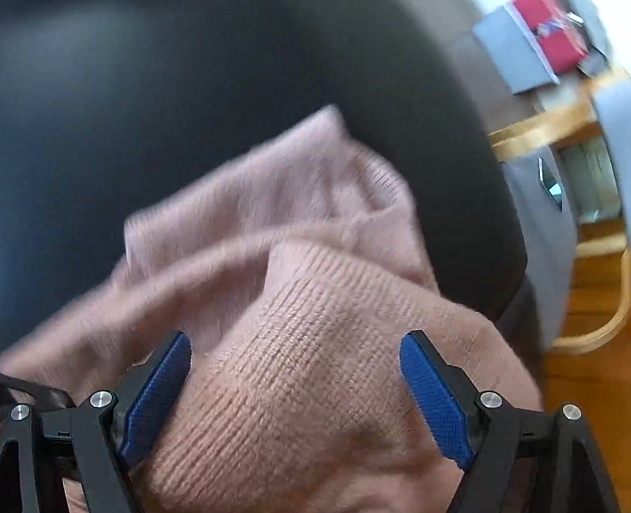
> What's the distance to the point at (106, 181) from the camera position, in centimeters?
About 15.4 cm
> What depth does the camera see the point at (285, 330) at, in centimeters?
About 11.0 cm
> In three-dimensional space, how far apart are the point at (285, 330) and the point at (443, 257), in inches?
About 8.1 in
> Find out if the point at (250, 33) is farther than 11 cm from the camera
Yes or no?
Yes
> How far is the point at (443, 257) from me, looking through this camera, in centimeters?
About 27.0 cm
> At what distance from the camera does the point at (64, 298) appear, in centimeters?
About 13.8 cm
